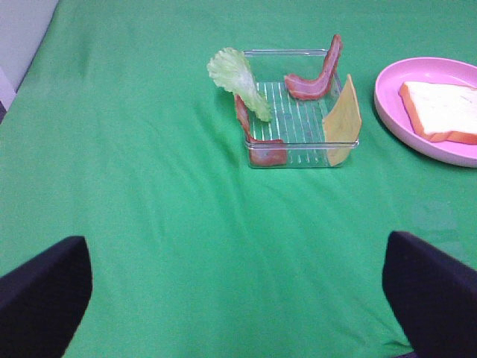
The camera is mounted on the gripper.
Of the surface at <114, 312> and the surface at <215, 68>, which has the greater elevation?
surface at <215, 68>
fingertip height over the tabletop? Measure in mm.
245
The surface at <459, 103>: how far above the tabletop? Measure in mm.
29
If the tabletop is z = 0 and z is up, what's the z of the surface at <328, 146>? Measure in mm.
43
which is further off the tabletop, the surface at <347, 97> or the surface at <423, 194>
surface at <347, 97>
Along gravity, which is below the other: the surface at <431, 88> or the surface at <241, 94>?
surface at <431, 88>
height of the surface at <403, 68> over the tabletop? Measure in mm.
20
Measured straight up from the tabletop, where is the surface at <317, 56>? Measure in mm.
37
